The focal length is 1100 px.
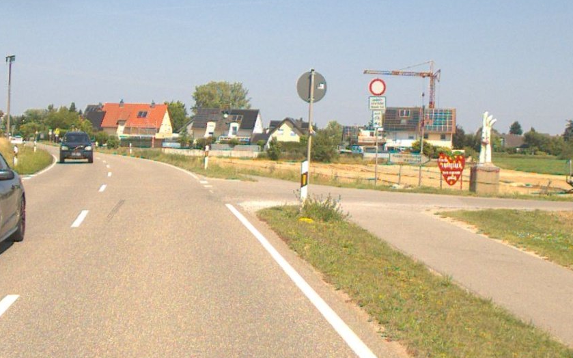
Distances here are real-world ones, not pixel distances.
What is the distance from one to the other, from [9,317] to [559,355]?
443 cm

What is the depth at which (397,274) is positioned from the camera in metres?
13.4

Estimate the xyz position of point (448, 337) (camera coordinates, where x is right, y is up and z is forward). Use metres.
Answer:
(1.23, -1.16, 8.60)

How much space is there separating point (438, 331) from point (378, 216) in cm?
1528

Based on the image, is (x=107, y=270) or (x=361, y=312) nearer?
(x=361, y=312)

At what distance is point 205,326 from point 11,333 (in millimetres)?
1547

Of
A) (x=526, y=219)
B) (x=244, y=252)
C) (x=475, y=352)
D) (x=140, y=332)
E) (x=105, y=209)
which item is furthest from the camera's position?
(x=526, y=219)

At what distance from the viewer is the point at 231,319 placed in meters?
9.33

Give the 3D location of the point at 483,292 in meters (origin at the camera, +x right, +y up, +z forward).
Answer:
(2.29, -1.25, 13.13)

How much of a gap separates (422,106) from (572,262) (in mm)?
19258

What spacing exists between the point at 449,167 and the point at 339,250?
25553 millimetres

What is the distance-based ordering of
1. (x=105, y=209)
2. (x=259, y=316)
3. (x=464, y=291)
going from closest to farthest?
(x=259, y=316), (x=464, y=291), (x=105, y=209)

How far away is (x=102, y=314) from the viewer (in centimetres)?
944

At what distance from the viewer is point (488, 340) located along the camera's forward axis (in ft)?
29.3

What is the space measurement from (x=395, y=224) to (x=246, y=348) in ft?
47.9

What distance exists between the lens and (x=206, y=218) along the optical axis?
20198 millimetres

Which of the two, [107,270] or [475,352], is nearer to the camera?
[475,352]

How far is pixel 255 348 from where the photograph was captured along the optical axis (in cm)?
806

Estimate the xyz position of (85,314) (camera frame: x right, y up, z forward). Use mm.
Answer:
(-1726, -1113, 9434)

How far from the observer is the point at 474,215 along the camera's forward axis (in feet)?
85.0

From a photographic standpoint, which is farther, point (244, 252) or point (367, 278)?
point (244, 252)

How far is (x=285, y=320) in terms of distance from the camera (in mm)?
9283

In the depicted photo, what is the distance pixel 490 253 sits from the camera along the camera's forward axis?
18.0m
